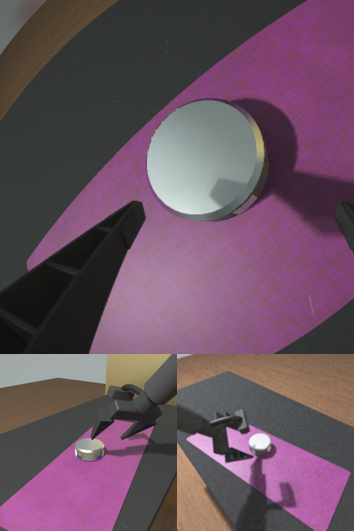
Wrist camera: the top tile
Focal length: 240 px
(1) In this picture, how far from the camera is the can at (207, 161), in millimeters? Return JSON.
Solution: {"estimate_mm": 147}
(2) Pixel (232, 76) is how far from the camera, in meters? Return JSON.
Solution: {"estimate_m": 0.191}
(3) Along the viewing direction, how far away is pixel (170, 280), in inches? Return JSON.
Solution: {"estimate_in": 7.2}
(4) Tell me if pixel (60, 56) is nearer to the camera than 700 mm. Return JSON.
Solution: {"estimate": true}
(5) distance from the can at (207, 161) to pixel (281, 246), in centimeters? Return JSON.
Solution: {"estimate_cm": 7.8}
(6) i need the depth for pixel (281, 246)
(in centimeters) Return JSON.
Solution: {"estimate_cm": 14.8}
